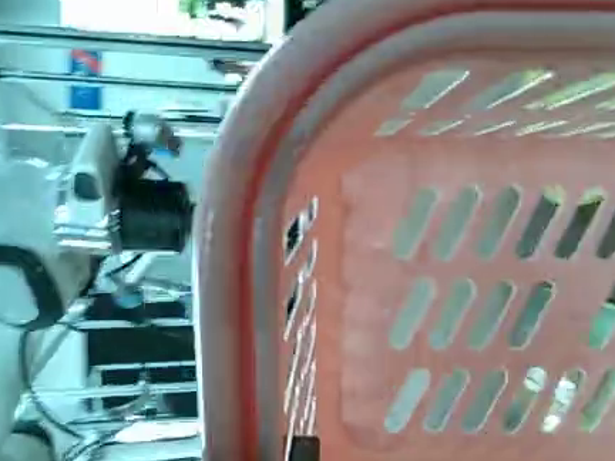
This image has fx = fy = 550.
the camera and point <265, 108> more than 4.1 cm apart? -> yes
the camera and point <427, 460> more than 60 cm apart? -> no
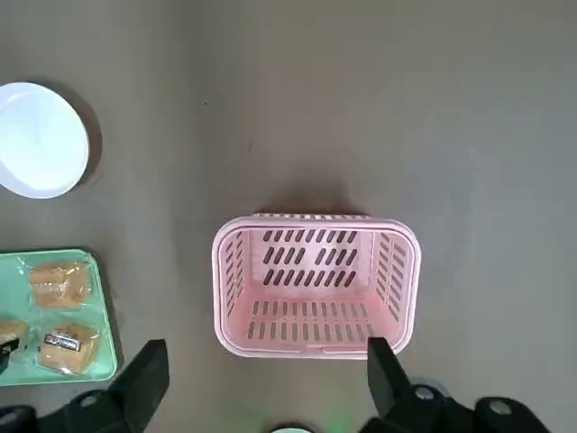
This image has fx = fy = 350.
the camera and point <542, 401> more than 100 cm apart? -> no
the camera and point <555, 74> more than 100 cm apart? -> no
